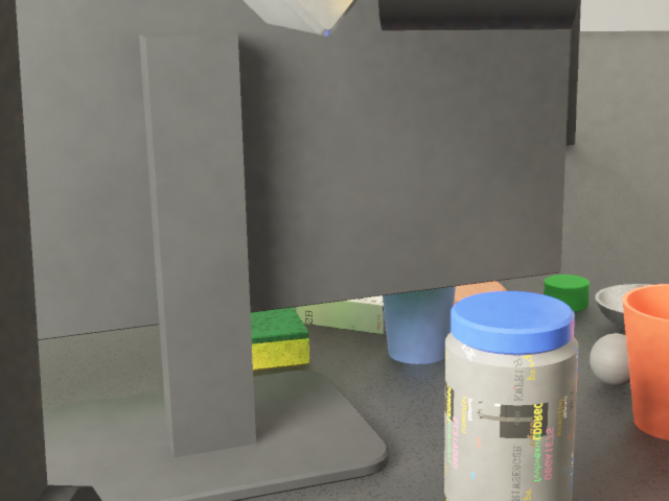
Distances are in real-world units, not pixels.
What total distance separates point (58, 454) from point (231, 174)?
0.726 ft

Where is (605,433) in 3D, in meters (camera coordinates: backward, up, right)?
(-0.748, -0.128, 0.189)

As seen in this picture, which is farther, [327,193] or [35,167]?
[327,193]

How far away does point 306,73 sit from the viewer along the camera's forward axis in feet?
2.286

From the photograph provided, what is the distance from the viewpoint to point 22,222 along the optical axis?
0.285 metres

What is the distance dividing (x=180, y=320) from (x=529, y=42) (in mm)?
304

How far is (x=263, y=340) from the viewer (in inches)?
34.12

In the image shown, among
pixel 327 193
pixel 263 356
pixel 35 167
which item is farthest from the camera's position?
pixel 263 356

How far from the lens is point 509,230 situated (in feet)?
2.543

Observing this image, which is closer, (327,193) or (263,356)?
(327,193)

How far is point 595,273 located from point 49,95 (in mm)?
641

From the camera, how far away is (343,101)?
71.0 centimetres

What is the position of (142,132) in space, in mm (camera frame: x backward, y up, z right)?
(-673, 74, -119)

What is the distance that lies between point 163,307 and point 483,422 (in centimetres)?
21.7

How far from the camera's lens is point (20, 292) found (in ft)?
0.933

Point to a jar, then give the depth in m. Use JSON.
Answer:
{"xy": [510, 399], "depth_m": 0.582}

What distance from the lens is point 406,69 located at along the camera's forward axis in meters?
0.718

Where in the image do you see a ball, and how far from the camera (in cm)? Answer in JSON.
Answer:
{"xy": [610, 359], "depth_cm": 80.8}

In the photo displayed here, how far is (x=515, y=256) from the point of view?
78.2 cm
